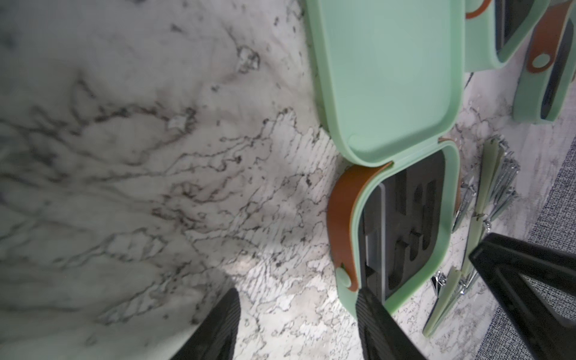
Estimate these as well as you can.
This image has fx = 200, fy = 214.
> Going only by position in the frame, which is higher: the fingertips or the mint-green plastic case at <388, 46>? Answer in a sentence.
The mint-green plastic case at <388, 46> is higher in the frame.
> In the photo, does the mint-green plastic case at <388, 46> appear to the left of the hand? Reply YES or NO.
NO
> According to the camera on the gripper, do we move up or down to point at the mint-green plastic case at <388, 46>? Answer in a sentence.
Per the wrist feed, pointing the jaws at the mint-green plastic case at <388, 46> needs a move up.
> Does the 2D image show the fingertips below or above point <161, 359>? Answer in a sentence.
In the 2D image, the fingertips are above point <161, 359>.
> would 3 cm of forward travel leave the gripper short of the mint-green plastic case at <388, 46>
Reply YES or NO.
YES
